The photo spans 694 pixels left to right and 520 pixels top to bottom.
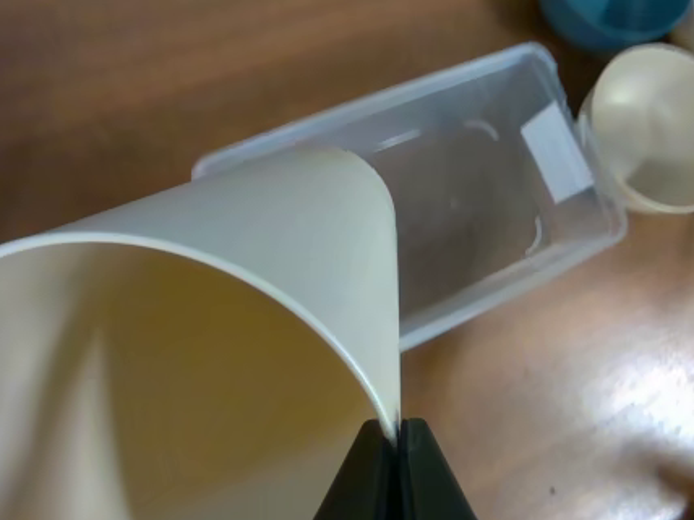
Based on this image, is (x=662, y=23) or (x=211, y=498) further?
(x=662, y=23)

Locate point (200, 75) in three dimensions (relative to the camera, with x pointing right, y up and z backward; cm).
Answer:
(-13.3, 16.9, -49.6)

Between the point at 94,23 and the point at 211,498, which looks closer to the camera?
the point at 211,498

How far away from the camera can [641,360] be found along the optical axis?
1.659 feet

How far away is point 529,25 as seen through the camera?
21.57 inches

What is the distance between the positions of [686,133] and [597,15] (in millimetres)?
166

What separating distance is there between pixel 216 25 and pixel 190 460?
46.2 centimetres

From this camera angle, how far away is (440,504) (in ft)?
0.206

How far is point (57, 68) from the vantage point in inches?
18.99

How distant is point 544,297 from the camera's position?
0.504 metres

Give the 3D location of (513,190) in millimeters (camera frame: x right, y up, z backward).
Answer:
(168, 70, -516)

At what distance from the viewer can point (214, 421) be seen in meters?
0.149

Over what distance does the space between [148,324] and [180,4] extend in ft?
1.476

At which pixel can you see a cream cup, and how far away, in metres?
[140, 391], 0.144 metres

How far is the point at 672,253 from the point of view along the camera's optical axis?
528mm

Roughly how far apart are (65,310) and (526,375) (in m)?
0.445

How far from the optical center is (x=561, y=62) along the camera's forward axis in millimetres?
546

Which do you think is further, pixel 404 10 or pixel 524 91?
pixel 404 10
